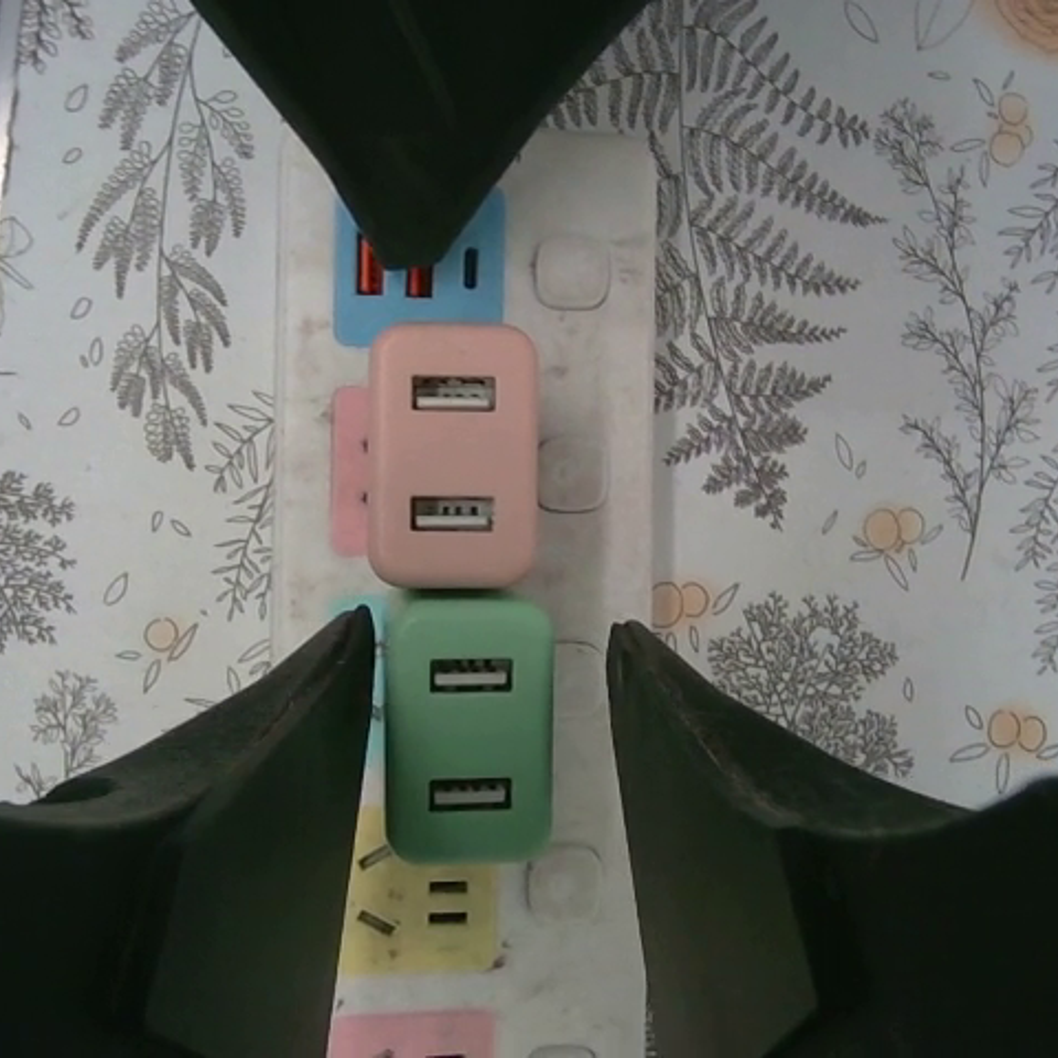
Is the breadth of the plug at (468, 732) smaller than 1.8 inches?
A: Yes
B: No
-> A
In three-dimensional space, how far apart are the plug at (468, 732) and the socket strip at (563, 981)?
A: 5 inches
B: 3 inches
-> B
Need to know the nearer one: the plug at (468, 732) or the socket strip.
A: the plug
B: the socket strip
-> A
